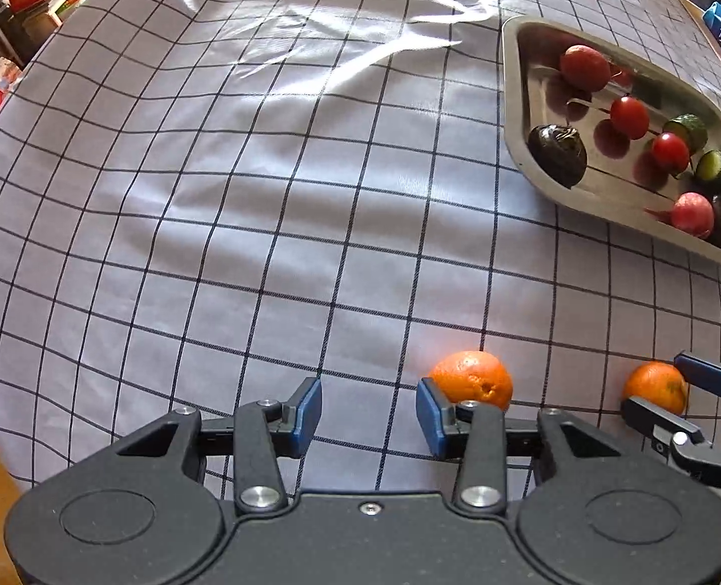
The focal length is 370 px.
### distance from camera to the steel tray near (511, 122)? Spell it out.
One hundred eighty-nine millimetres.

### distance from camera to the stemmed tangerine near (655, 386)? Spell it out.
One hundred fifty-three millimetres.

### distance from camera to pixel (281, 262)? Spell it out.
Two hundred seven millimetres.

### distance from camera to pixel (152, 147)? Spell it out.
Two hundred thirty-four millimetres.

